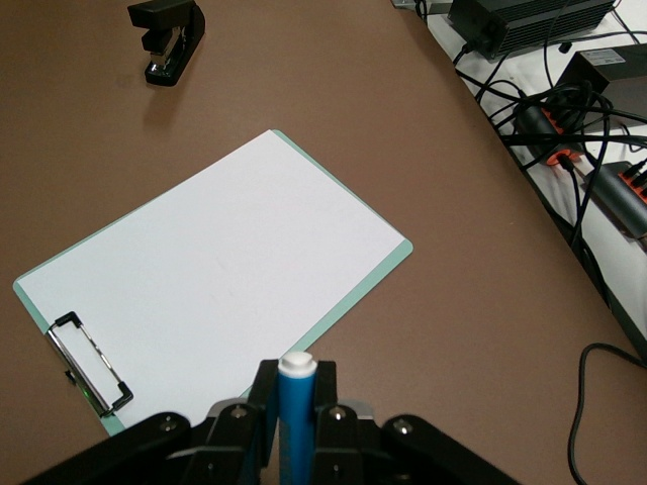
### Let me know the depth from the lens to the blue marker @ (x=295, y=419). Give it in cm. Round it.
15 cm

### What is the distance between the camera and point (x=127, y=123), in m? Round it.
0.46 m

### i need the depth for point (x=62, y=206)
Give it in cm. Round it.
39 cm

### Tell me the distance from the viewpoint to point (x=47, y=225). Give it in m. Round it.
0.38 m

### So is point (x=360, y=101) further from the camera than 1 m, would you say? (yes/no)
No

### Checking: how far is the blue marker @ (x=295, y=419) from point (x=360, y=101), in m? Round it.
0.45 m

